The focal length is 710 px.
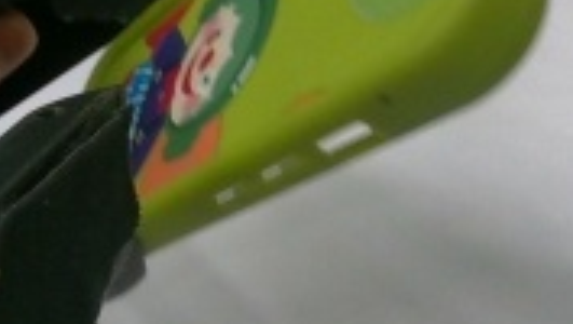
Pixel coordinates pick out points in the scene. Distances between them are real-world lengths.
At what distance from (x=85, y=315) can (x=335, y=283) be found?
0.242 m

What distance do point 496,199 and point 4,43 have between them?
21.5cm

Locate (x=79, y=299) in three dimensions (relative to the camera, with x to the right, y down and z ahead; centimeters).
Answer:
(-2.3, 1.5, 8.2)

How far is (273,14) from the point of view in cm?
13.5

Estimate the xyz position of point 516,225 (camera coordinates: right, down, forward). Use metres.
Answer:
(0.101, 0.027, 0.304)

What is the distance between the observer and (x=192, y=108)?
0.484 feet

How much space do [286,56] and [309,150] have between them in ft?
0.065

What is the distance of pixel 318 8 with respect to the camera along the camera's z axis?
0.121 metres

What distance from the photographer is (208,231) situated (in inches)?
14.67

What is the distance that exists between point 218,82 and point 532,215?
205 millimetres

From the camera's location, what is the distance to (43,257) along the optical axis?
0.075m

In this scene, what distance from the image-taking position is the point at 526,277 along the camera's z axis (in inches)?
11.23

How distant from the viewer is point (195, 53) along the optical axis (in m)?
0.161

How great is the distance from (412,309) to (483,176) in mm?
75

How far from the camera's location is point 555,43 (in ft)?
1.225

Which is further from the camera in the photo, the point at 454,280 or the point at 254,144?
the point at 454,280

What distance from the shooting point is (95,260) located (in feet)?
0.279

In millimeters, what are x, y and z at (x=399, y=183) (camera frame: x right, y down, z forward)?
(56, 10, 346)

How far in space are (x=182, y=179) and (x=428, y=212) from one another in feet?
0.688
